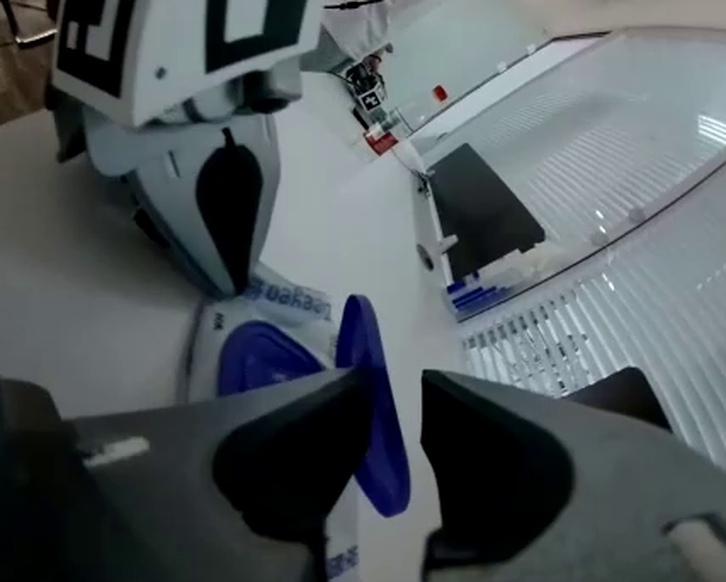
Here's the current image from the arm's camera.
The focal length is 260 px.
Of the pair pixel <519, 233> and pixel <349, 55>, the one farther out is pixel <349, 55>.
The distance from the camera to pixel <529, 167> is 642 mm.
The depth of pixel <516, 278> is 431 mm.
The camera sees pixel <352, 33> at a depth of 554 mm.
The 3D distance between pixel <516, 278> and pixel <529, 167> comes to 482 mm.
